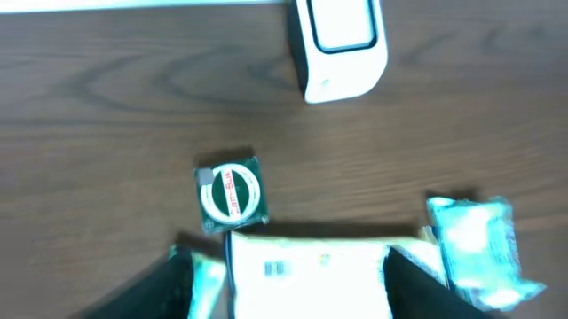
Is it a move to the right to line the TCP up with the teal packet at (474, 224)? Write 1 for yes and 0 for no.
Answer: 1
How far should I advance the hand so its fingertips are level with the teal packet at (474, 224)? No need to be exact. Don't use digits.
Answer: seventeen centimetres
